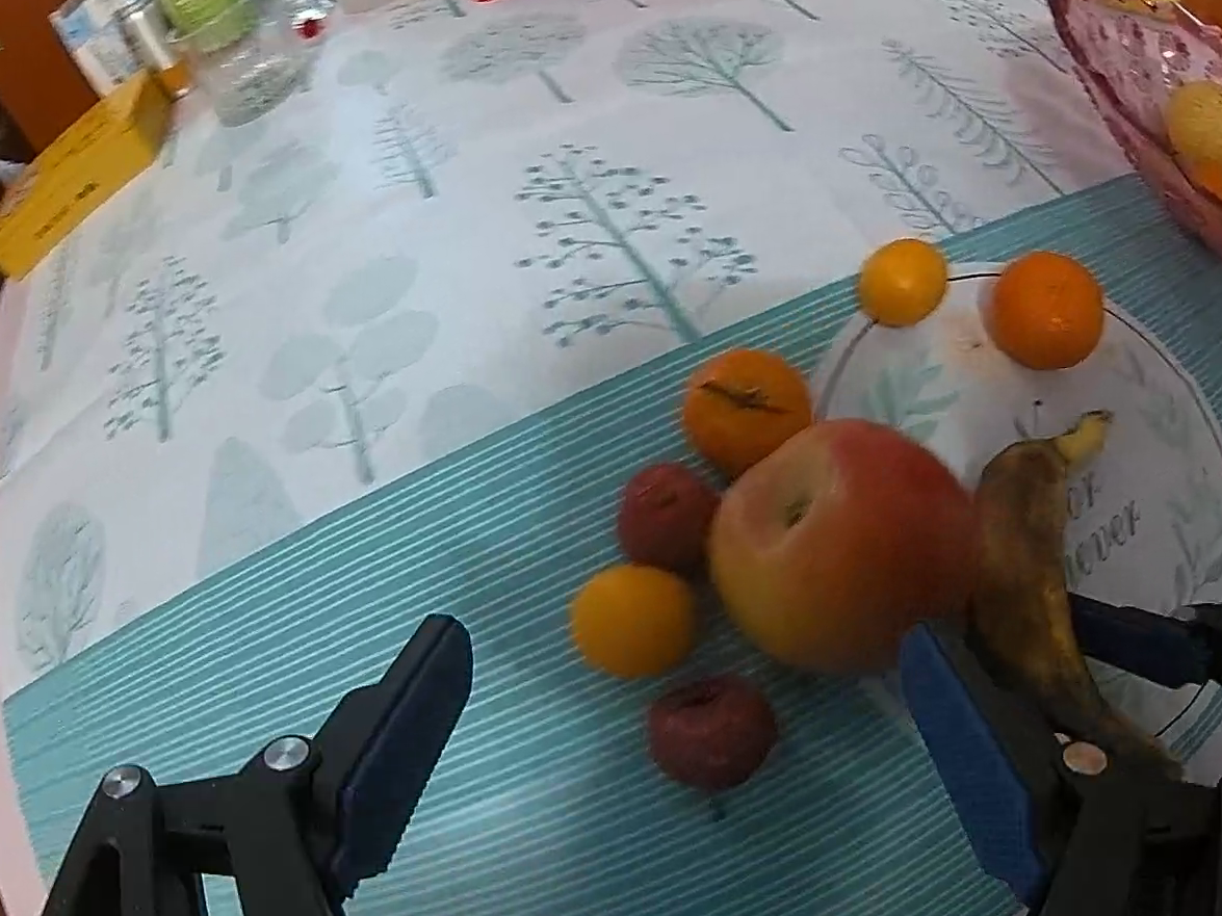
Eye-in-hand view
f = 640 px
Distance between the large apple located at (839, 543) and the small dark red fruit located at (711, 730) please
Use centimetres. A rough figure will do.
6 cm.
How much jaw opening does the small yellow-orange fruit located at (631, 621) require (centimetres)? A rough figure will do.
3 cm.
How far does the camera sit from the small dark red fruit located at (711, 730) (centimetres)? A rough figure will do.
15 cm.
